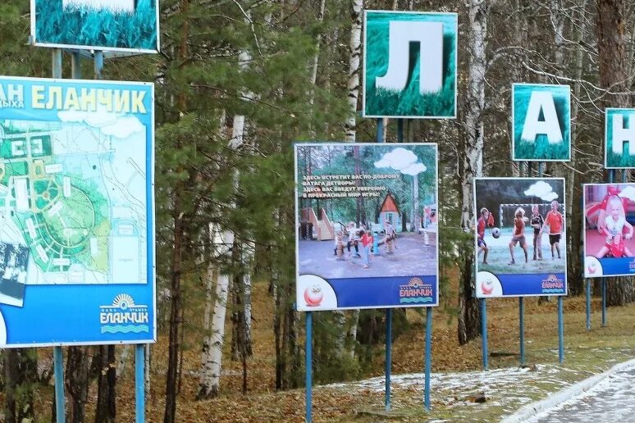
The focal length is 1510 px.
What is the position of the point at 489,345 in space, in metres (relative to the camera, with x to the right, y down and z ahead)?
(3.18, 2.48, 27.94)

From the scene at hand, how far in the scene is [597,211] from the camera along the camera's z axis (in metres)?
26.3

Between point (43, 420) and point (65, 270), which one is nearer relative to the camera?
point (65, 270)

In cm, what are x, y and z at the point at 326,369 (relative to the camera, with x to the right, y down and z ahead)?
(15, 255, 2452)

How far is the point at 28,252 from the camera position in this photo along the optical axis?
10511 millimetres

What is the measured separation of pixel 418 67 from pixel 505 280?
18.6 ft

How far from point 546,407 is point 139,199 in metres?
8.36

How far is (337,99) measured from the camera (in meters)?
17.7

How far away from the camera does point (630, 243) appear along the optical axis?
26.4m

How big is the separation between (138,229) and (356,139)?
15.9 meters

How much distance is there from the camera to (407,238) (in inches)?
667

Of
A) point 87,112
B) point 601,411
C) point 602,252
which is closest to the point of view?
point 87,112

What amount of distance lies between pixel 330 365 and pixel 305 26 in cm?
851

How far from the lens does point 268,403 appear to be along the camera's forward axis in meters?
20.8

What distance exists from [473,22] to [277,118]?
10141 millimetres

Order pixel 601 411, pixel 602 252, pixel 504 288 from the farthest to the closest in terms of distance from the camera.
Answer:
1. pixel 602 252
2. pixel 504 288
3. pixel 601 411

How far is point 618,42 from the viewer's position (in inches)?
1452

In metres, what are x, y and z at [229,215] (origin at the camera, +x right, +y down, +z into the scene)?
(-0.98, 0.04, 16.83)

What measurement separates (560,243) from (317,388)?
4160 mm

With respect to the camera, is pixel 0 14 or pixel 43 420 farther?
pixel 43 420

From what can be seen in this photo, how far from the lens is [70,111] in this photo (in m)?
10.6

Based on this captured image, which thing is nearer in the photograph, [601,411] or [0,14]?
[0,14]

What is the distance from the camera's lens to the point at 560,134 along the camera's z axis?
2472 centimetres
